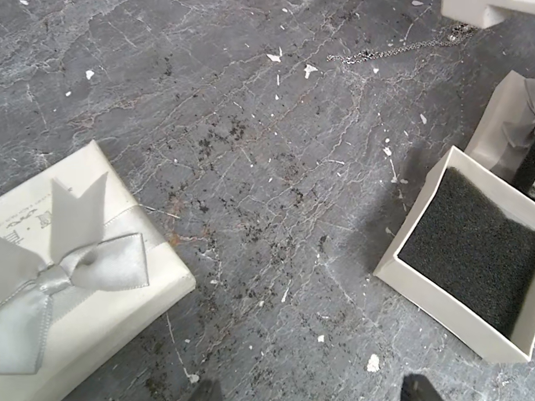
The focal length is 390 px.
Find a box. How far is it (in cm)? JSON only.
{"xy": [500, 350], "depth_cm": 18.6}
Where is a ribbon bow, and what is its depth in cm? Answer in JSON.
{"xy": [36, 290], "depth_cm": 14.1}
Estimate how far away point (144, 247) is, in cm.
15.4
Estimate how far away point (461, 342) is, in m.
0.20
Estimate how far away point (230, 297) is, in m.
0.19
